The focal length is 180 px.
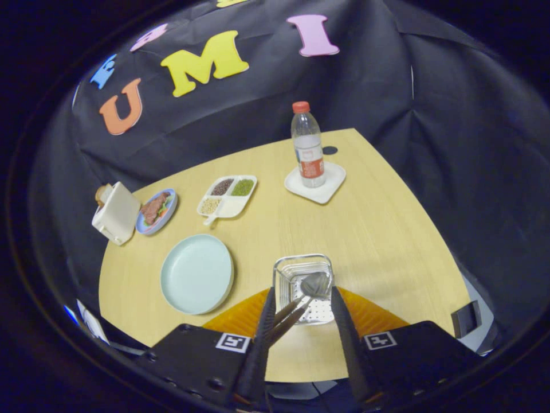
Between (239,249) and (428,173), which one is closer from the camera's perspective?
(239,249)

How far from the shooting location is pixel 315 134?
0.338 meters

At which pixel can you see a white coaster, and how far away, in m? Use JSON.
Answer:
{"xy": [315, 184], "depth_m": 0.431}

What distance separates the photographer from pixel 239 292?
30.8 centimetres

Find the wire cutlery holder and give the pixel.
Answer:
[302,268]

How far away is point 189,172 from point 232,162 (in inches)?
8.52

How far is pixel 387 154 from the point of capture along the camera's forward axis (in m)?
0.813

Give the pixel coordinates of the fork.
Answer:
(282, 314)

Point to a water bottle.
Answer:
(307, 145)

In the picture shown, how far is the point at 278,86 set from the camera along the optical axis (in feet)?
2.025

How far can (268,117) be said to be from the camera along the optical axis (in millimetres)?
728

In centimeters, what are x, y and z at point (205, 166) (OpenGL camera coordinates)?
(-29.7, 18.9, -72.2)

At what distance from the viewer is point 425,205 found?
0.737 metres

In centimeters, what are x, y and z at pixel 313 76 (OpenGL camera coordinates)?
(12.4, 63.2, -57.7)

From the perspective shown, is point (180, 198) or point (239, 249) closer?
point (239, 249)

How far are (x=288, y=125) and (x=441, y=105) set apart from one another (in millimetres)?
695

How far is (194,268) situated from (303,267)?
253 mm

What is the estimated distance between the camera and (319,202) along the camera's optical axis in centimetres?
39.8

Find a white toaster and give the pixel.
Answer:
(116, 213)

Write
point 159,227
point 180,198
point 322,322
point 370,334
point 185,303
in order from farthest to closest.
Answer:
point 180,198
point 159,227
point 185,303
point 322,322
point 370,334

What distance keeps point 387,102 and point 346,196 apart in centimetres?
65.8

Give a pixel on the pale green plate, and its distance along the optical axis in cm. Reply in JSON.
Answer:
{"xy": [197, 274], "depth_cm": 35.6}
